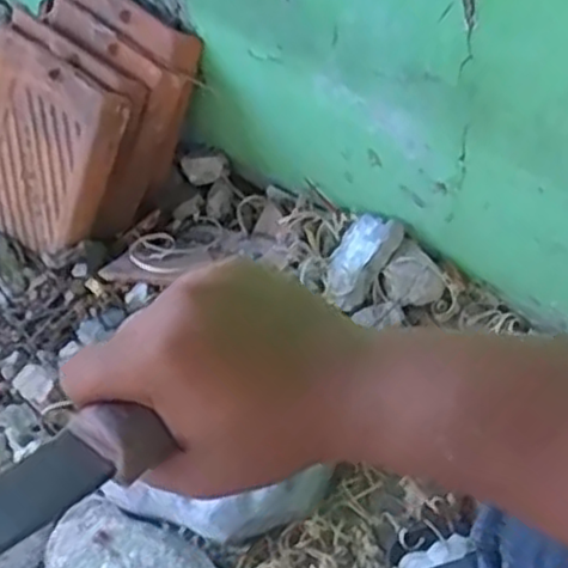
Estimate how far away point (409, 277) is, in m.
0.918
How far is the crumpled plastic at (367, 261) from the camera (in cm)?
95.2
